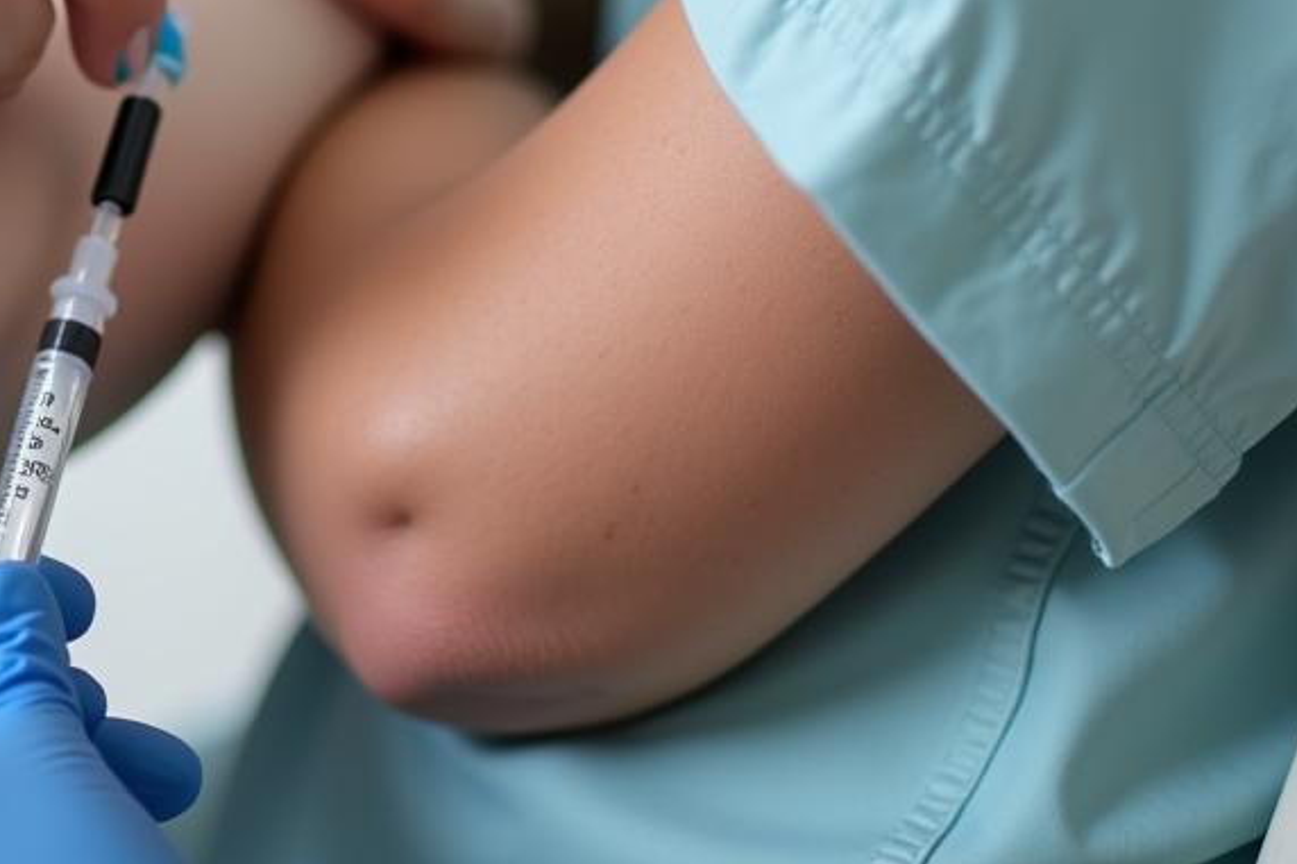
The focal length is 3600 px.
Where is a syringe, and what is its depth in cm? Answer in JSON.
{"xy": [75, 323], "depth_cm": 67.7}
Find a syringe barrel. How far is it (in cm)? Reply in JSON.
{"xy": [39, 443], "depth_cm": 66.6}
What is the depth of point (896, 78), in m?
0.60
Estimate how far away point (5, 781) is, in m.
0.59
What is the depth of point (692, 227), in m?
0.63
